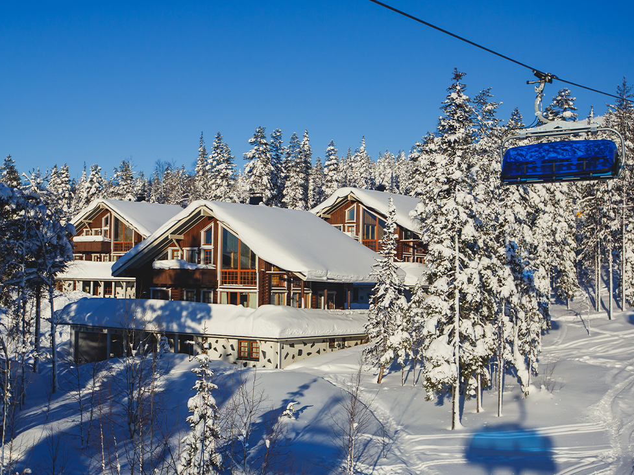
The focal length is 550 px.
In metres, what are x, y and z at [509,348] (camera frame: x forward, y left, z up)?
(25.81, -8.96, -5.21)

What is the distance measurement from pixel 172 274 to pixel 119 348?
544 cm

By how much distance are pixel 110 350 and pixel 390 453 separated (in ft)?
67.5

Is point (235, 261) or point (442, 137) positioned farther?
point (235, 261)

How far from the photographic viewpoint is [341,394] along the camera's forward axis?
2348 cm

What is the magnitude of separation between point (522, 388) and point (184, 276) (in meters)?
20.0

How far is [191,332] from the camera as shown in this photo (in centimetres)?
2961

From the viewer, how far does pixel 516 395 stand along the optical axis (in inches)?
1005

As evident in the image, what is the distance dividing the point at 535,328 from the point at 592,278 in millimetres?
25584

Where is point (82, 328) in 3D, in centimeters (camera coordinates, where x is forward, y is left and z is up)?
(3315, 1438, -558)

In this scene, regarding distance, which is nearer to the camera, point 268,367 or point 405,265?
point 268,367

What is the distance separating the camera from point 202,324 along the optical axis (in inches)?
1168

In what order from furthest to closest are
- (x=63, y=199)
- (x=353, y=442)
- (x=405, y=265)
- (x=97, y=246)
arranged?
1. (x=63, y=199)
2. (x=97, y=246)
3. (x=405, y=265)
4. (x=353, y=442)

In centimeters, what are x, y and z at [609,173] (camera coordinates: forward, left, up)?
(1094, -576, 126)

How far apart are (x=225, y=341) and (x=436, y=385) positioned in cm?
1233

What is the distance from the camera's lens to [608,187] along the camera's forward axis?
3877 cm

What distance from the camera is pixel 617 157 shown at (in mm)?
10991

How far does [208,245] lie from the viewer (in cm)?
3428

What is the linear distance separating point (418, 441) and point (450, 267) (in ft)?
22.2

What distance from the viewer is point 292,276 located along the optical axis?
31.6 metres

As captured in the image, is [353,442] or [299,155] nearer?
[353,442]

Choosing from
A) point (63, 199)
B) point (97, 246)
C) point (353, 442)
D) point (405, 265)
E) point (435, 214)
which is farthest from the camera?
point (63, 199)

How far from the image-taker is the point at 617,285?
4517cm
